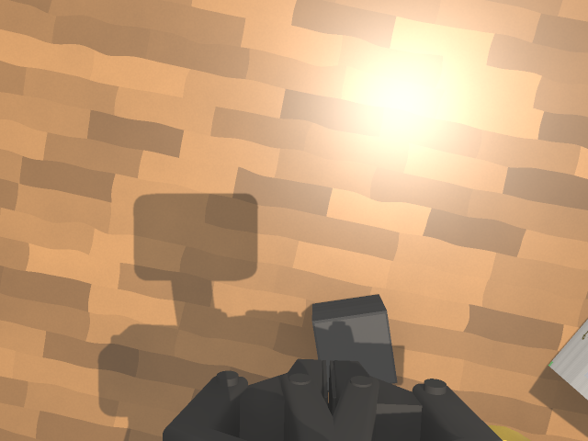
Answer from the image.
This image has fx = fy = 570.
| the cube @ 356,334 left/right of gripper | Right. |
| distance from fingertips to the point at 185,97 | 145 millimeters. |
| forward gap from the jaw tips along the gripper's axis to the cube @ 356,334 | 75 millimeters. |
| required lateral move for the point at 521,322 | Right. |
